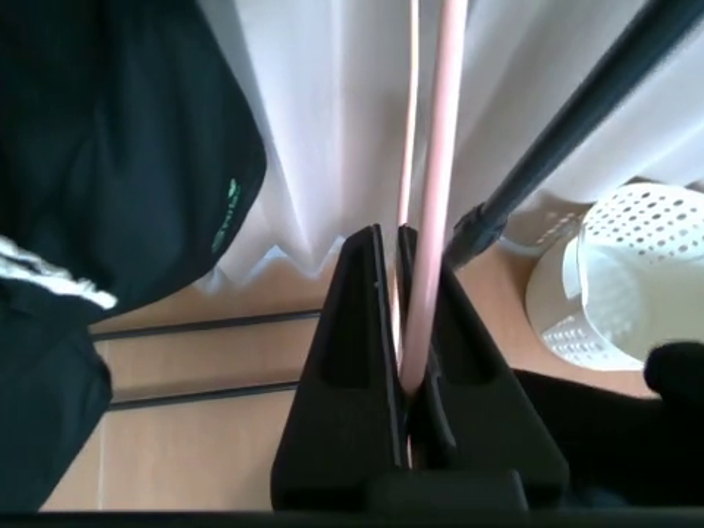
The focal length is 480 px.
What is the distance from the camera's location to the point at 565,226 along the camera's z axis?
107.1 centimetres

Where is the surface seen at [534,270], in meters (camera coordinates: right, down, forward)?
(0.451, 0.016, 1.191)

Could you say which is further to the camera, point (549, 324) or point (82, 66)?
point (549, 324)

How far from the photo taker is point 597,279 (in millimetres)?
1234

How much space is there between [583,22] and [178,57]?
0.43 metres

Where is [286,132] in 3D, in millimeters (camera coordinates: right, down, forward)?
(-82, -164, 599)

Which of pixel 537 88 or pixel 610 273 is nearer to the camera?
pixel 537 88

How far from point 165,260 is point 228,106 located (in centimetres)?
16.4

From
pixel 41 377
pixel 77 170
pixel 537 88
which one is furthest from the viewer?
pixel 537 88

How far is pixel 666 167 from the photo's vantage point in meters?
0.93

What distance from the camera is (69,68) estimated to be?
314 millimetres

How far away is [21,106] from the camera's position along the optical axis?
0.28 m

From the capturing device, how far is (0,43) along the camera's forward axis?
0.26 m

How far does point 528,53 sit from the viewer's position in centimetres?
60.1

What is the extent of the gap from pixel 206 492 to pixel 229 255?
54.0 centimetres

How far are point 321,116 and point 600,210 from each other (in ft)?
2.44

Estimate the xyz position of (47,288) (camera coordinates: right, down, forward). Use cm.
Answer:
(-21.4, 1.7, 33.6)

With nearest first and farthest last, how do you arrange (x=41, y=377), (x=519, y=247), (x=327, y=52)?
(x=41, y=377), (x=327, y=52), (x=519, y=247)

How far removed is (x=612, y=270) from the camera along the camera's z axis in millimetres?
1238

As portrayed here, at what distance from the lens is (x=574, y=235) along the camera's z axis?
94.0cm

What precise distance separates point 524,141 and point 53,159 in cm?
63.5

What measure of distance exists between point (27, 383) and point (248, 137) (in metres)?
0.33

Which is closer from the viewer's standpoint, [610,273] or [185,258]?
[185,258]
